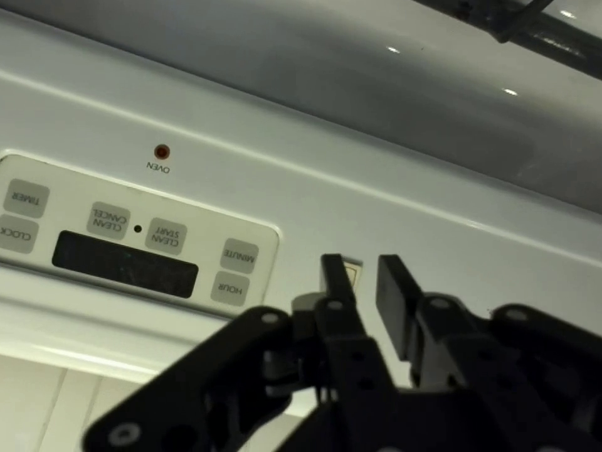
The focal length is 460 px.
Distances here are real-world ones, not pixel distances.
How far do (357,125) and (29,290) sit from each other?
256mm

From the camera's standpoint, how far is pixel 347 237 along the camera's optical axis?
10.24 inches

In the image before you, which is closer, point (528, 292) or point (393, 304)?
point (393, 304)

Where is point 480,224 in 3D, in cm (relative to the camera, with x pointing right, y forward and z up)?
(10.7, 28.2, 0.1)

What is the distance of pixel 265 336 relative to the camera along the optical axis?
11.2 centimetres

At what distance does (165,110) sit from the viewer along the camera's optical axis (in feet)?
0.769

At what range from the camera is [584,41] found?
32.6 centimetres

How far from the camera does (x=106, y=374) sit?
0.788 feet

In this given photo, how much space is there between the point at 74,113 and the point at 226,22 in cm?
14.1

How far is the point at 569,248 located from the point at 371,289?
136 millimetres

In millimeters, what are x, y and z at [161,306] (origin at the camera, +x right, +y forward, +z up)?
(-73, 235, -42)

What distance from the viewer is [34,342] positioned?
22.2 cm

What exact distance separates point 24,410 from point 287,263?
0.197 meters

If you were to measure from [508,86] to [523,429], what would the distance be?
33.4 centimetres

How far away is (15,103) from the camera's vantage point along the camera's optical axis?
0.709 ft

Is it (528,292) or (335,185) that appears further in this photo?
(528,292)

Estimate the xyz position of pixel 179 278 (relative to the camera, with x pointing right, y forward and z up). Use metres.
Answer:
(-0.064, 0.239, -0.028)

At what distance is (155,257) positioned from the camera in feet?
0.774

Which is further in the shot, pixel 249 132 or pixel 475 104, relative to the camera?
pixel 475 104

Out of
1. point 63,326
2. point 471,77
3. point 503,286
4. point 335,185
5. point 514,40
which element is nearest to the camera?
point 63,326

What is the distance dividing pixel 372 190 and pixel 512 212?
93 mm

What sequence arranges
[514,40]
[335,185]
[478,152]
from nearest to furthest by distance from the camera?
1. [335,185]
2. [514,40]
3. [478,152]

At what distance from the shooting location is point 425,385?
0.405 ft
